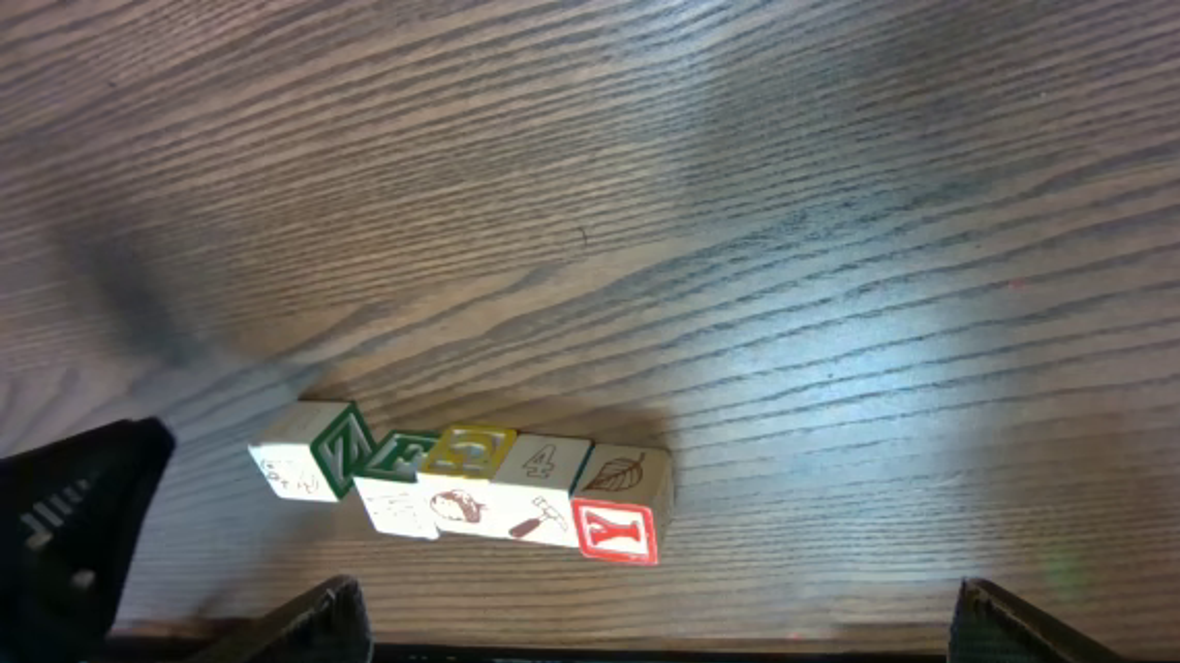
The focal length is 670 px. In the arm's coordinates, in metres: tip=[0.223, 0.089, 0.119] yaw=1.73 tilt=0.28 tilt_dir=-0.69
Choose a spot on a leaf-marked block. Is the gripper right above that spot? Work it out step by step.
Leaf-marked block: pixel (311, 451)
Going straight down, the gripper lands at: (749, 244)
Error right in the image ≈ -0.160 m
Error up in the image ≈ -0.093 m
Image right, in the arm's axes = (cos(yaw), sin(yaw)) = (cos(1.73), sin(1.73)) = (-0.159, 0.987)
Image up, in the arm's axes = (-sin(yaw), cos(yaw)) = (-0.987, -0.159)
Move = error right · image right + error up · image up = -0.160 · (-0.159, 0.987) + (-0.093) · (-0.987, -0.159) = (0.117, -0.143) m
Goal = tip + move = (0.223, 0.089) + (0.117, -0.143) = (0.340, -0.054) m
Distance to move = √(0.117² + (-0.143)²) = 0.185 m
Lined up (within 0.02 m)? 0.185 ≥ 0.02, so no
